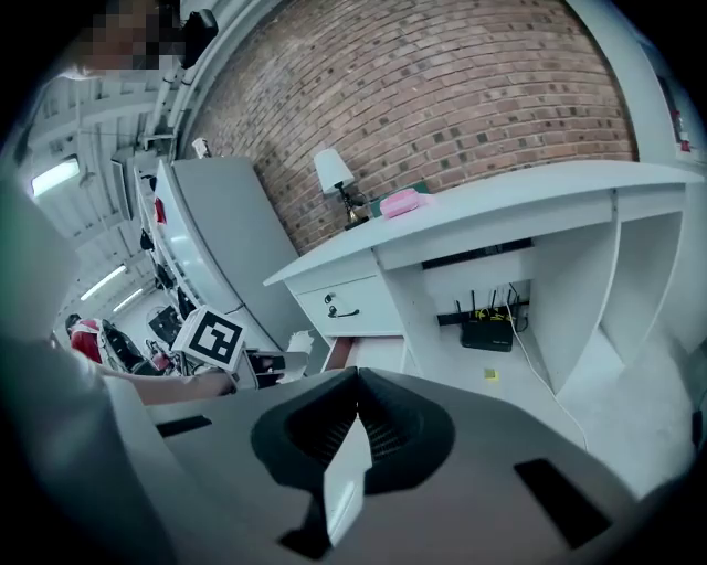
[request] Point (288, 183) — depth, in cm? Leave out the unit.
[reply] 98.1
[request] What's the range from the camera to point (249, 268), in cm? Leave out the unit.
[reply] 83.0
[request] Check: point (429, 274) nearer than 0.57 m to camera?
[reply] No
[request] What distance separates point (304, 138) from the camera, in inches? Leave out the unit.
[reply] 31.2
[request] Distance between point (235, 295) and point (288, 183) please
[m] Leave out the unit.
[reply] 0.782
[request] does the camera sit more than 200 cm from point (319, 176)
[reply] No
